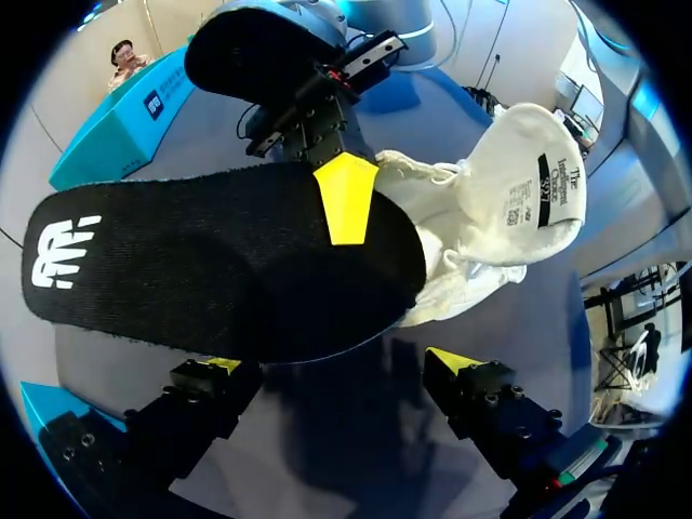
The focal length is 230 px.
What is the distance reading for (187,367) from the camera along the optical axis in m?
0.061

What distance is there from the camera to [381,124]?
10.92 inches

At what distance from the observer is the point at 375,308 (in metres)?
0.102

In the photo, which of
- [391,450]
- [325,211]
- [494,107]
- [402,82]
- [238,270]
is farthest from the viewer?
[494,107]

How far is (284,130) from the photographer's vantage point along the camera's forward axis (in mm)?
119

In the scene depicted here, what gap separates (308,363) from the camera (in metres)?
0.174

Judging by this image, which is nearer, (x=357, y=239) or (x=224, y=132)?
(x=357, y=239)

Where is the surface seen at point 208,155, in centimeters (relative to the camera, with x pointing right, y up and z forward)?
(-19.5, 15.6, 25.8)

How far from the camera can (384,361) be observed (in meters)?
0.176

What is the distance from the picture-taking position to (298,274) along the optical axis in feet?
0.273

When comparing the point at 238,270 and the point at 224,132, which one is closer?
the point at 238,270

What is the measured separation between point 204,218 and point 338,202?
5.3cm

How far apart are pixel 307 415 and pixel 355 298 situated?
0.132 meters

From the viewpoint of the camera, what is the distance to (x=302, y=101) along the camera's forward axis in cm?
10.1

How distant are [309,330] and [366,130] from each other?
283 mm

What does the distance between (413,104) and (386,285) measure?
14.04 inches

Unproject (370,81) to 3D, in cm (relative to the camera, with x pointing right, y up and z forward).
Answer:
(1.5, 10.6, 10.1)
